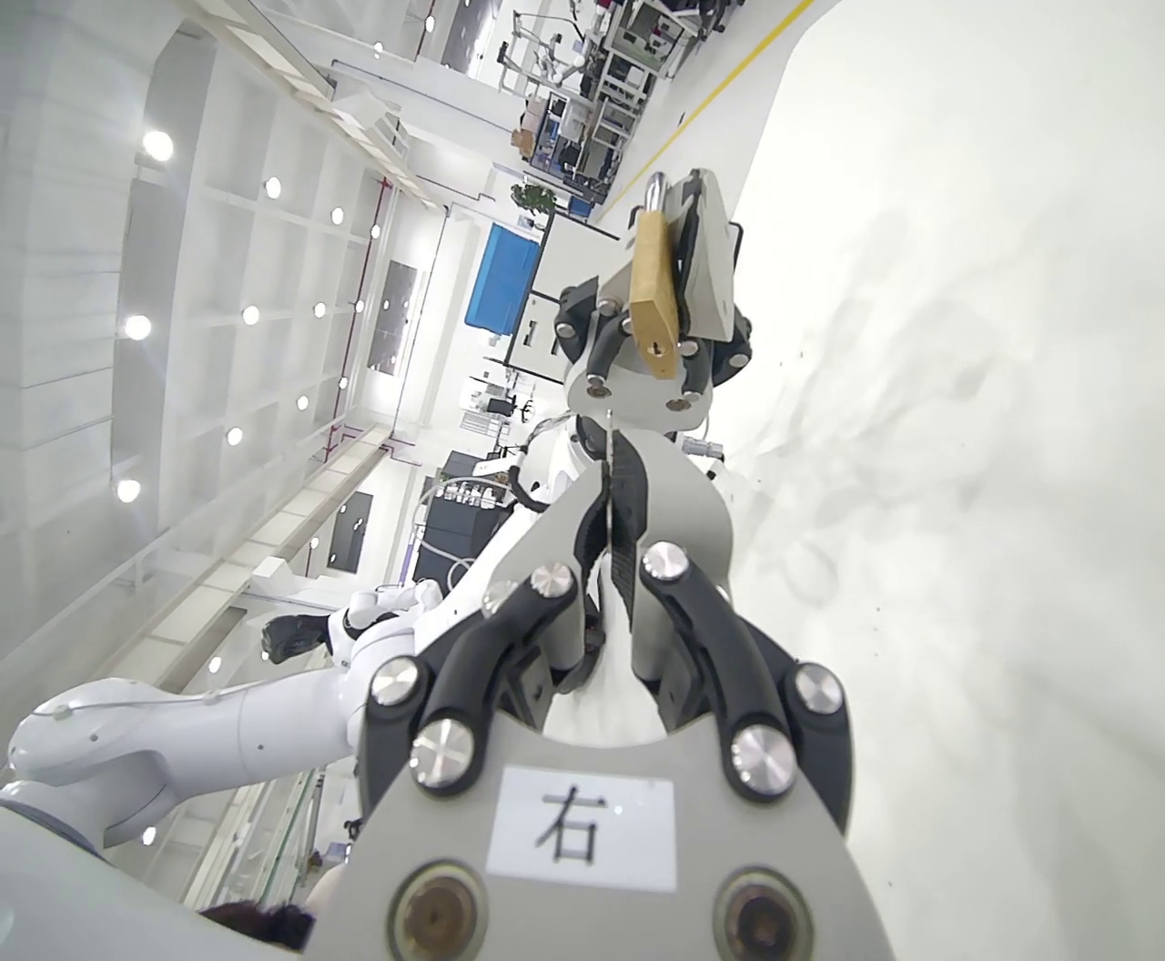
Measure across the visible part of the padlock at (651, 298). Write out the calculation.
Actual span ~ 5.2 cm
Endpoints: (643, 209), (659, 378)
Span in pixels = sqrt((659 - 643)**2 + (378 - 209)**2) = 170 px
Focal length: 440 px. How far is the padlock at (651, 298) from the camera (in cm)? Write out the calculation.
Depth = focal length * actual span / span in pixels = 440 * 5.2 / 170 = 13.5 cm
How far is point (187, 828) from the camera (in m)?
3.683
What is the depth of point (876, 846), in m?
0.188
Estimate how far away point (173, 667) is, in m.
3.257
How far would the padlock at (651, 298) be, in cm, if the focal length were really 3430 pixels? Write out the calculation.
Depth = focal length * actual span / span in pixels = 3430 * 5.2 / 170 = 104.9 cm
